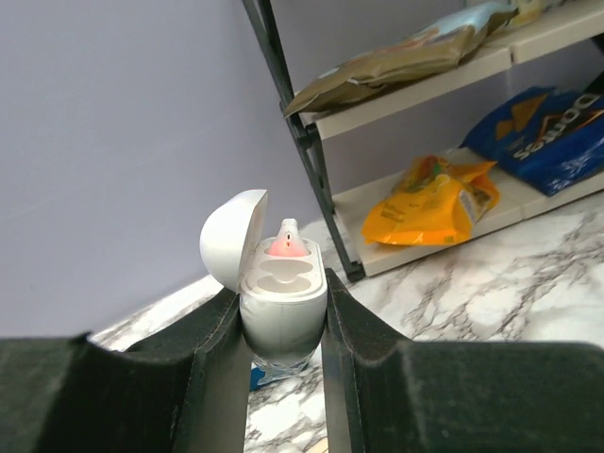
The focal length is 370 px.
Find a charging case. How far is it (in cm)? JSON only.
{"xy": [281, 290], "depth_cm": 9.6}
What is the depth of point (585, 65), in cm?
61.3
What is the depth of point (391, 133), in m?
0.73
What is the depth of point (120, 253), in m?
0.63
